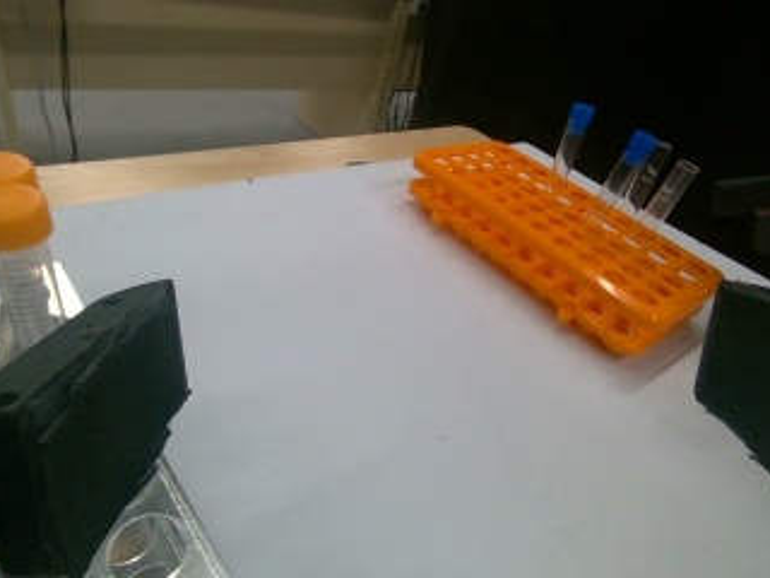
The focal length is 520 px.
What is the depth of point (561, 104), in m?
1.30
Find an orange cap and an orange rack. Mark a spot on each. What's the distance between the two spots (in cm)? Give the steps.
Orange cap: at (3, 210), depth ~ 14.6 cm
Orange rack: at (624, 282), depth ~ 35.8 cm
Offset in the image plane ~ 27.3 cm
Depth offset = 35.8 - 14.6 = 21.2 cm
Total distance = sqrt(offset in the image plane**2 + depth offset**2) = sqrt(27.3**2 + 21.2**2) = 34.6 cm
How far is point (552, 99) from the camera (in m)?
1.32
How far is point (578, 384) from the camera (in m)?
0.34
